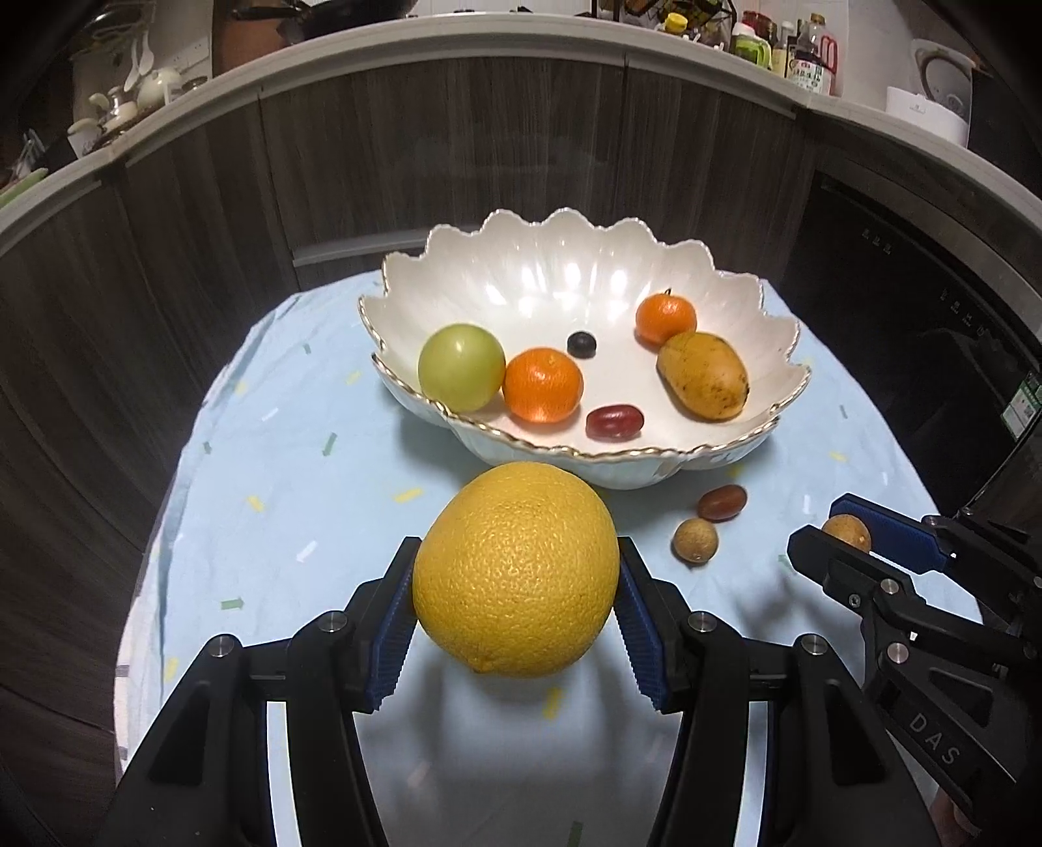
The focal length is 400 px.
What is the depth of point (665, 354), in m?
0.25
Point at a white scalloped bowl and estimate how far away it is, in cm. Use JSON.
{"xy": [533, 283], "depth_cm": 32.2}
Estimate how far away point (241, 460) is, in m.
0.21
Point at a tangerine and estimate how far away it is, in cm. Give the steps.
Location: (540, 380)
Edges: (503, 385), (583, 385)
Span in the image = 583 - 503 = 80 px
Physical span ≈ 4.4 cm
Depth = focal length * physical span / span in the image = 400 * 4.4 / 80 = 22.0 cm
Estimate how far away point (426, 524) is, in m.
0.19
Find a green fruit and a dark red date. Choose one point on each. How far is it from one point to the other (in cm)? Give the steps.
Green fruit: pixel (461, 359), depth ≈ 19.7 cm
Dark red date: pixel (620, 421), depth ≈ 21.6 cm
Difference in the image plane ≈ 9.0 cm
Depth difference = 21.6 - 19.7 = 1.9 cm
Total distance = sqrt(difference in the image plane^2 + depth difference^2) = sqrt(9.0^2 + 1.9^2) = 9.2 cm
